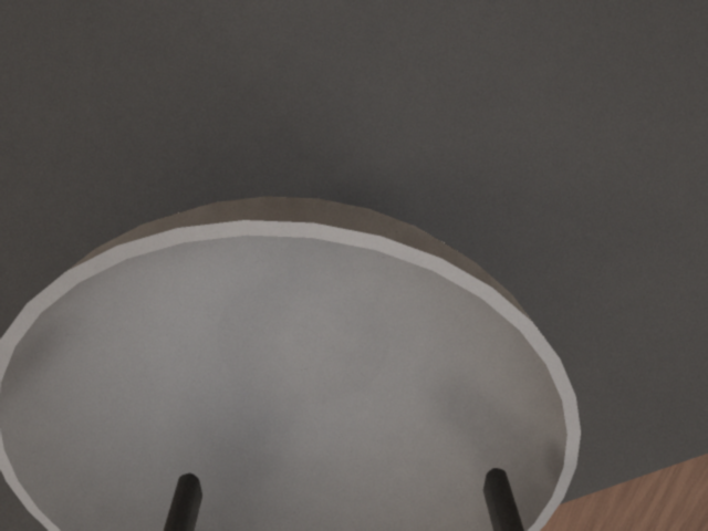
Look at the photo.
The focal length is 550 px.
distance from camera to the bowl at column 281, row 379?
7.1 in

How long would a straight line from the bowl at column 281, row 379 to the spot at column 343, row 8 be?
4.5 in

How much depth separates the spot at column 364, row 121 from the spot at column 326, row 507?
1.9 in

How far does the camera sit from the spot at column 704, row 115?
5.4 in

How far do you reckon the spot at column 704, row 115 is from the spot at column 326, row 507?
6.4 in

